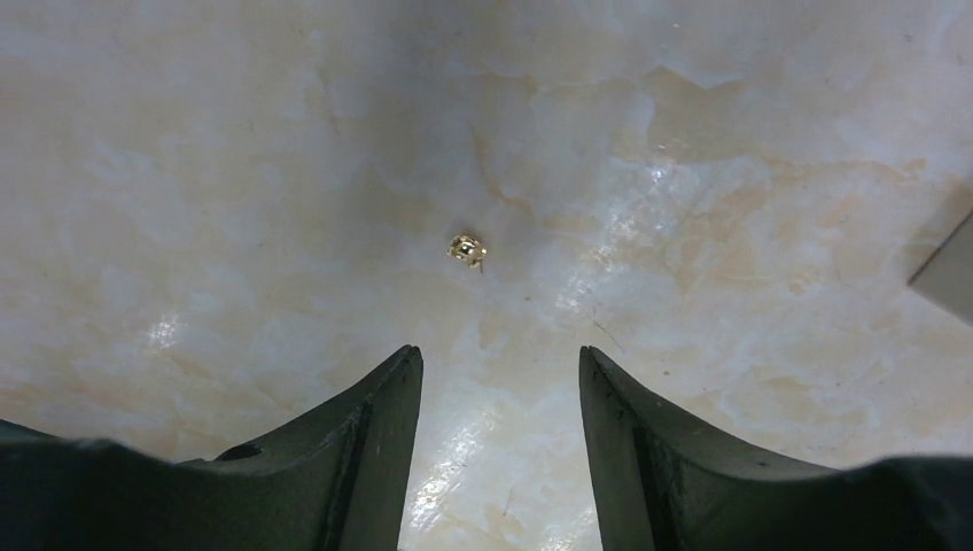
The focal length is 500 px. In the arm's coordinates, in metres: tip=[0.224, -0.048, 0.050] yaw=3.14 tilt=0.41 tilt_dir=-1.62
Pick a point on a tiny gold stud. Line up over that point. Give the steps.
Tiny gold stud: pixel (467, 249)
Going straight down, the gripper lands at: (492, 282)
Gap right in the image ~ -0.008 m
Gap up in the image ~ 0.013 m
Image right, in the arm's axes = (cos(yaw), sin(yaw)) = (cos(3.14), sin(3.14)) = (-1.000, 0.002)
Image up, in the arm's axes = (-sin(yaw), cos(yaw)) = (-0.002, -1.000)
Move = gap right * image right + gap up * image up = -0.008 * (-1.000, 0.002) + 0.013 * (-0.002, -1.000) = (0.008, -0.013) m
Goal = tip + move = (0.224, -0.048) + (0.008, -0.013) = (0.232, -0.061) m
Length of the move = sqrt(0.008**2 + (-0.013)**2) = 0.015 m
Lined up already (within 0.02 m)? 0.015 < 0.02, so yes
